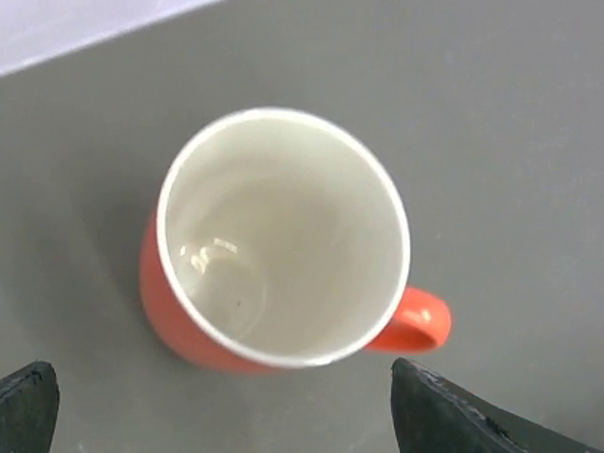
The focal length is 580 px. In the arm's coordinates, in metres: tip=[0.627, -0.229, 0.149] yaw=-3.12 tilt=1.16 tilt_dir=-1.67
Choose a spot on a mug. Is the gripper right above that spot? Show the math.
Mug: at (274, 269)
Going straight down, the gripper lands at: (160, 409)
Offset right in the picture: about 0.049 m
Offset up in the picture: about 0.064 m
Picture right, in the arm's axes = (cos(yaw), sin(yaw)) = (cos(-3.12), sin(-3.12)) = (-1.000, -0.022)
Picture up, in the arm's axes = (-sin(yaw), cos(yaw)) = (0.022, -1.000)
Move = offset right * picture right + offset up * picture up = 0.049 * (-1.000, -0.022) + 0.064 * (0.022, -1.000) = (-0.048, -0.065) m
New position = tip + move = (0.627, -0.229) + (-0.048, -0.065) = (0.579, -0.294) m
Length of the move = sqrt((-0.048)^2 + (-0.065)^2) = 0.081 m
Lined up (within 0.02 m)? 0.081 >= 0.02, so no
